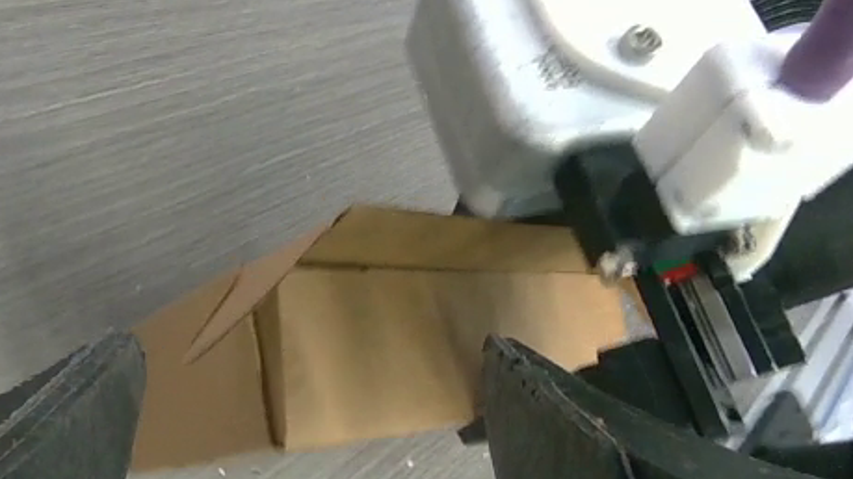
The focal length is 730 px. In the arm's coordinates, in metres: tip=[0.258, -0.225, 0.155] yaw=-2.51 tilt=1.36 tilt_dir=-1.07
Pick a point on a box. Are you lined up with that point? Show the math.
Box: pixel (344, 338)
Where the gripper would land if lowered straight down: (97, 461)
Error right in the image ≈ 0.036 m
Error up in the image ≈ 0.022 m
Image right, in the arm's axes = (cos(yaw), sin(yaw)) = (cos(-2.51), sin(-2.51)) = (-0.807, -0.590)
Image up, in the arm's axes = (-sin(yaw), cos(yaw)) = (0.590, -0.807)
Move = error right · image right + error up · image up = 0.036 · (-0.807, -0.590) + 0.022 · (0.590, -0.807) = (-0.016, -0.039) m
New position = tip + move = (0.258, -0.225) + (-0.016, -0.039) = (0.242, -0.264) m
Distance to move = √((-0.016)² + (-0.039)²) = 0.042 m
Lined up (within 0.02 m)? 0.042 ≥ 0.02, so no
